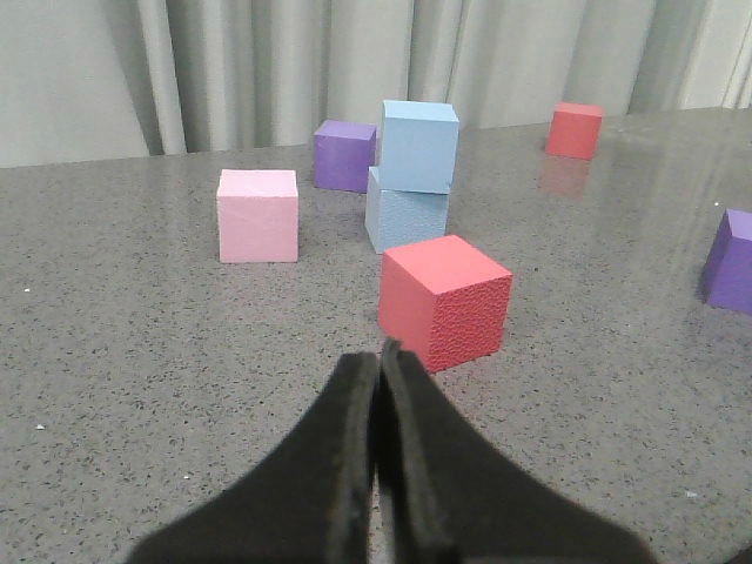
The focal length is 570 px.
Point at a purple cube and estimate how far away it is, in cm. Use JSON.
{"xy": [343, 143], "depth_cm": 60.4}
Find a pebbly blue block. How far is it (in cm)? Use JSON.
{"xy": [418, 129], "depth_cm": 45.1}
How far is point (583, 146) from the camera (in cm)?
77.9
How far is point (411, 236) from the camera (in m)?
0.499
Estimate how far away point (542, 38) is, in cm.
90.9
